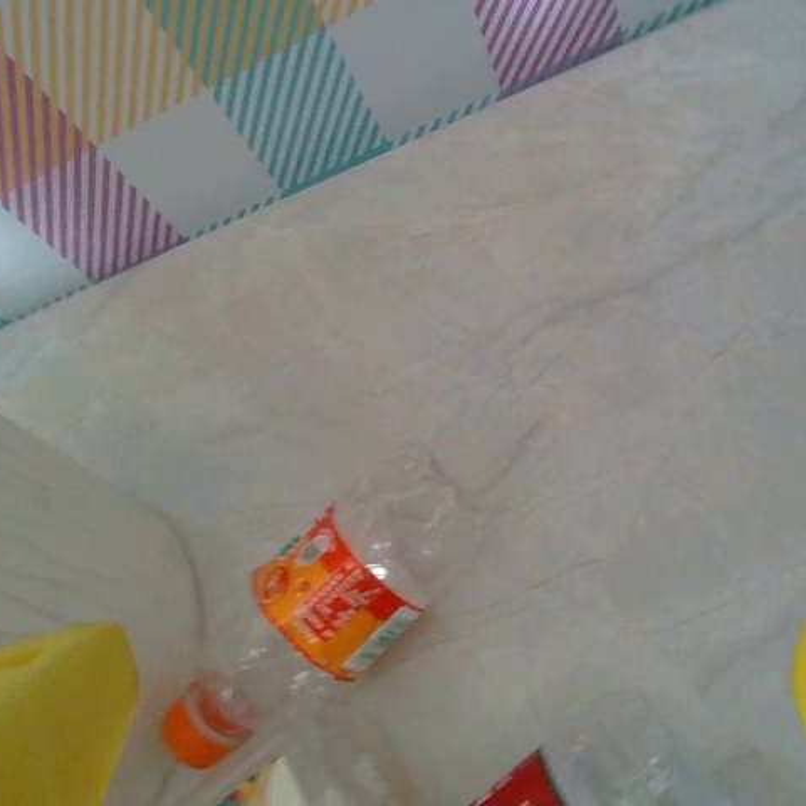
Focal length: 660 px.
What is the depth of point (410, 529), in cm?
29.4
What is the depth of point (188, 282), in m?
0.458
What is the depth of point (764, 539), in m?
0.248
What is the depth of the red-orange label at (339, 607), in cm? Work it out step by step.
Actual size: about 5.4 cm
Edges: (287, 547), (379, 654)
Size in pixels = sqrt((379 - 287)^2 + (654 - 547)^2) = 141 px
Distance = focal length * actual size / size in pixels = 660 * 5.4 / 141 = 25.3 cm
